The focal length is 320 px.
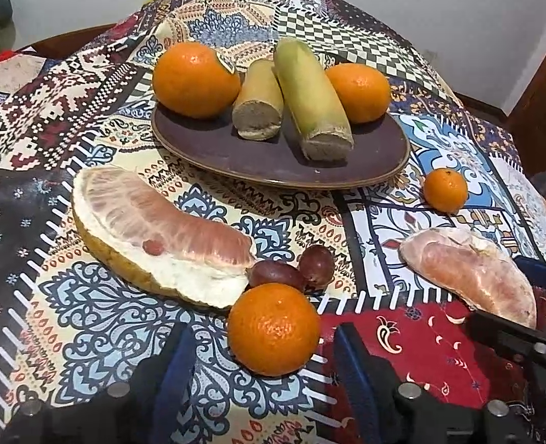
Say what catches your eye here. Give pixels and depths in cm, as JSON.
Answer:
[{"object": "small tangerine", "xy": [445, 190], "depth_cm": 19.2}, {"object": "peeled pomelo segment", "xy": [470, 278], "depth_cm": 15.3}, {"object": "patchwork cloth", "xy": [10, 207], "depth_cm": 14.0}, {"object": "brown plate", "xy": [281, 166], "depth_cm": 19.8}]

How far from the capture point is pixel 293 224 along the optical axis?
179 millimetres

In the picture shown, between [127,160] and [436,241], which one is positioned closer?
[436,241]

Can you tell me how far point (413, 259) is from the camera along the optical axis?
164 millimetres

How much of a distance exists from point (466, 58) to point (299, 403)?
82.01 inches

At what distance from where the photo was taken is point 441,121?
296 mm

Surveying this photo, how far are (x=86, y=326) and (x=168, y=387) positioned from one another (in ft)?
0.206

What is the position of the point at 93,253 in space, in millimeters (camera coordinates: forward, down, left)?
(136, 14, 88)

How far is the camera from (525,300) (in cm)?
13.9

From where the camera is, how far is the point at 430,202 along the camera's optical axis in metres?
0.202

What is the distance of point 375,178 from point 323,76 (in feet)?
0.293

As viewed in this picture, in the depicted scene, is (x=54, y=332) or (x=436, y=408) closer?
(x=436, y=408)

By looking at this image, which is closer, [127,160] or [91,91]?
[127,160]

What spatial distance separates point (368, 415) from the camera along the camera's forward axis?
7.3cm

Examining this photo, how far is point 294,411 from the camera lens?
0.107 meters

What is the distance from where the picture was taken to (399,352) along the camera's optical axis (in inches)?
5.13

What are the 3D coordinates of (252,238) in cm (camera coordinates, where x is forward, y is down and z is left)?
(16.3, 0.8, 1.1)
